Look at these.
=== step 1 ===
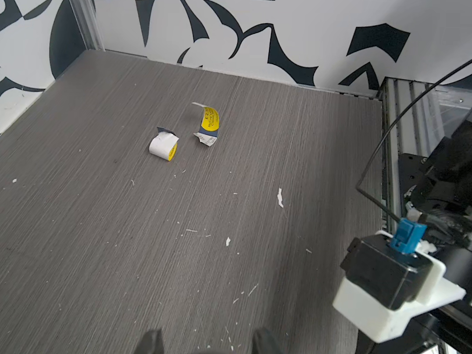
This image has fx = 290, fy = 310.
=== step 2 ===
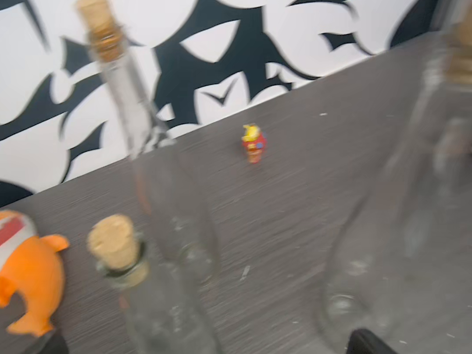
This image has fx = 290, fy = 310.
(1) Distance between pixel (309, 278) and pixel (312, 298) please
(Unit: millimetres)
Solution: 25 millimetres
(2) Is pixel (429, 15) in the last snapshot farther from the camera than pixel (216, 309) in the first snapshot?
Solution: yes
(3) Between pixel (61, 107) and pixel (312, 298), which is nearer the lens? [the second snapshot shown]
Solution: pixel (312, 298)
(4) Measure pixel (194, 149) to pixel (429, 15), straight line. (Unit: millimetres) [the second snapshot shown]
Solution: 660 millimetres
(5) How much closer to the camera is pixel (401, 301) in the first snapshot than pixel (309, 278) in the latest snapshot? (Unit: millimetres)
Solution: 242 millimetres
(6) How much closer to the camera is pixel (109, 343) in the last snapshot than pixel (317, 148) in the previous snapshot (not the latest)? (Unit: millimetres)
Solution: 188 millimetres
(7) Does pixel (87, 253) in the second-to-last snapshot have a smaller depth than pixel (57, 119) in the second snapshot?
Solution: yes
